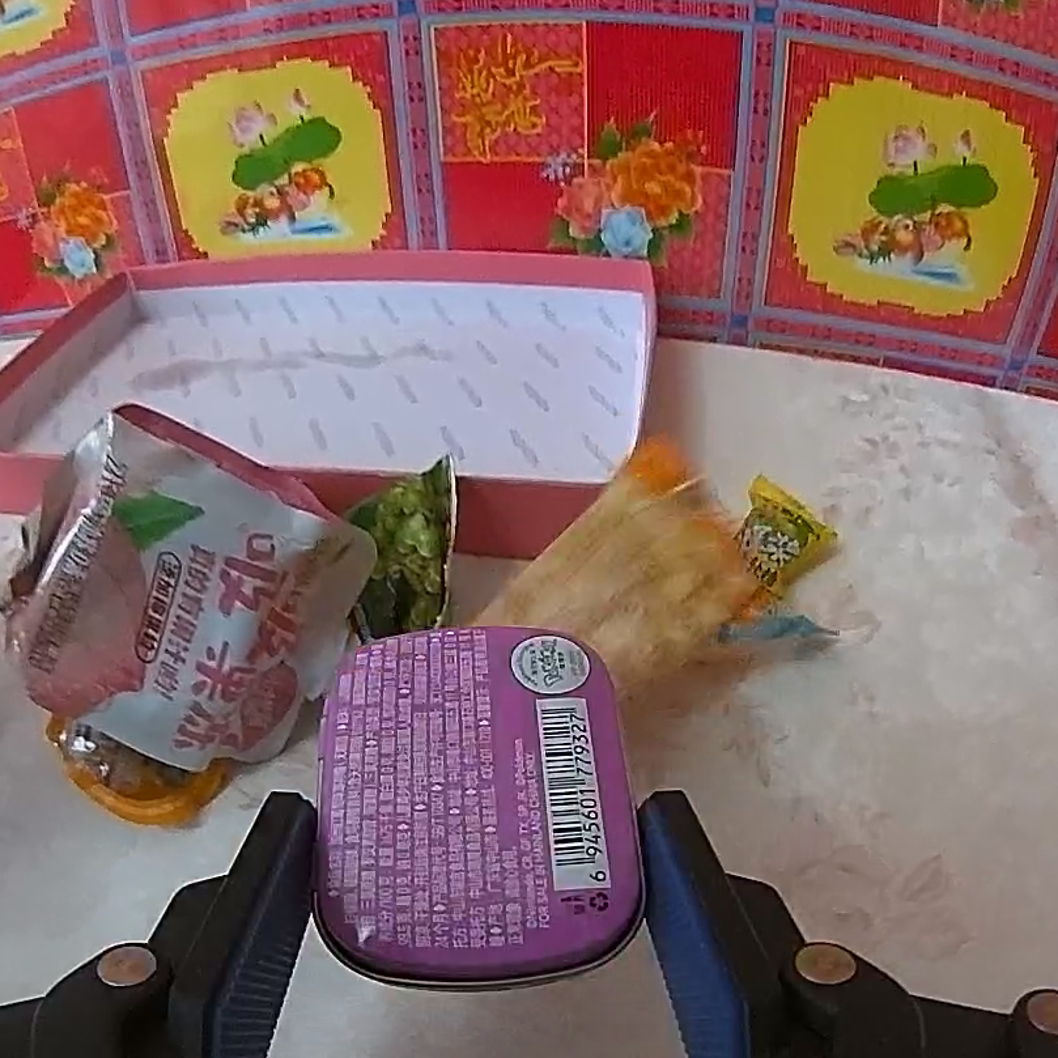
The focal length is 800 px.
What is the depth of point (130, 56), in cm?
29.6
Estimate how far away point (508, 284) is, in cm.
35.6
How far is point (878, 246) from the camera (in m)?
0.303
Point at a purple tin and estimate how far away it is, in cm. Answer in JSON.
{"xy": [476, 797], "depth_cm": 11.3}
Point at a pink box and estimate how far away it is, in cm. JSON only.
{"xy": [345, 372], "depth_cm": 33.6}
